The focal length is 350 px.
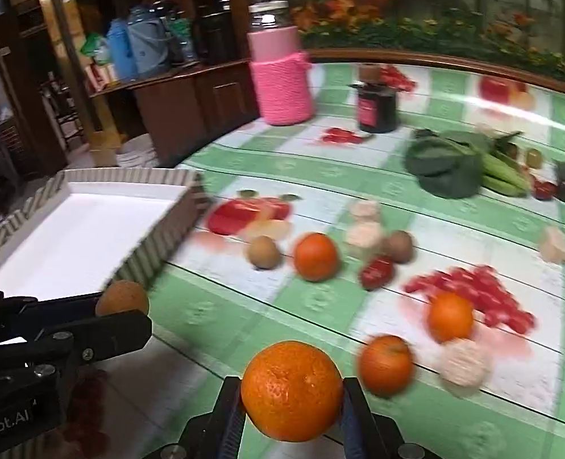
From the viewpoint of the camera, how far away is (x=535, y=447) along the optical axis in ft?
0.39

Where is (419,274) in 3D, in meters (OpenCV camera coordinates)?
(0.095, 0.028, 0.228)

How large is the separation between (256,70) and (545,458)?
513 mm

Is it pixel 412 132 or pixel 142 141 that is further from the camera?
pixel 142 141

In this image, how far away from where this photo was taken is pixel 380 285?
0.721 ft

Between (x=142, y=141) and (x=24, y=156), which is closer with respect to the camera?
(x=142, y=141)

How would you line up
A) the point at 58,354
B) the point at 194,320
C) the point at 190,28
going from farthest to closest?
the point at 190,28 → the point at 194,320 → the point at 58,354

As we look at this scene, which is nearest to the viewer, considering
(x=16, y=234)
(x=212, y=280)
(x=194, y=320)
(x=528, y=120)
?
(x=194, y=320)

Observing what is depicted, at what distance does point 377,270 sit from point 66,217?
34.8 cm

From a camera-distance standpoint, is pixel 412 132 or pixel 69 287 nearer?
pixel 69 287

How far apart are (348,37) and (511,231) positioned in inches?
45.97

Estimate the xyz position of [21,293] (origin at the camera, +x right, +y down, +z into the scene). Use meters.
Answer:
(-0.254, 0.048, 0.267)

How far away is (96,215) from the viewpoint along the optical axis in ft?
1.15

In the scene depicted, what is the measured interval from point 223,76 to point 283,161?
3.836ft

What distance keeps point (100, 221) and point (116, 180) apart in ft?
0.17

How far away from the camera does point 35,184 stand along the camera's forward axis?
3.05 metres

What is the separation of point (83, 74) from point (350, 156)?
2.03m

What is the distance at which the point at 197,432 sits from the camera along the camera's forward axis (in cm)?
8.3

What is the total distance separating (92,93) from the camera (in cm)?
172.2

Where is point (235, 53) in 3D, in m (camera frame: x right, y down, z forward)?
(-0.200, -0.763, 1.353)

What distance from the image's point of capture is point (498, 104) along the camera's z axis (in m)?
0.43

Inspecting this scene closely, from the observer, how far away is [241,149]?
453 millimetres

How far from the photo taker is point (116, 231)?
1.057 feet
